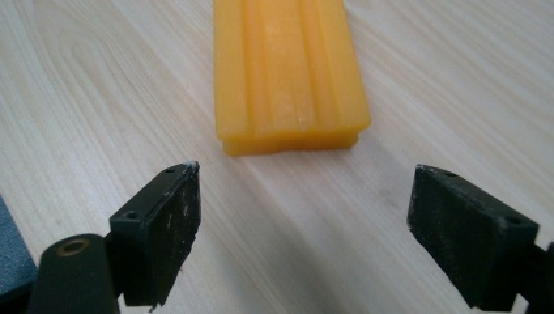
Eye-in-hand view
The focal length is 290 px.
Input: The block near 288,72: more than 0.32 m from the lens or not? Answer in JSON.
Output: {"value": false}
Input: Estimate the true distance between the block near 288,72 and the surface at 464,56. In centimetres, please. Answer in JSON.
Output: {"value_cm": 12.6}
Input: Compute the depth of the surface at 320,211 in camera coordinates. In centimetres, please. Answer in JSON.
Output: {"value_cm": 14.5}
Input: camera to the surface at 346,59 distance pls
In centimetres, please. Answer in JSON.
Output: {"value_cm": 14.0}
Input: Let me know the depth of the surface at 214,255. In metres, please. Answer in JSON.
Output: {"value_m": 0.137}
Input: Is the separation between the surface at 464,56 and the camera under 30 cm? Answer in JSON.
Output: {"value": true}
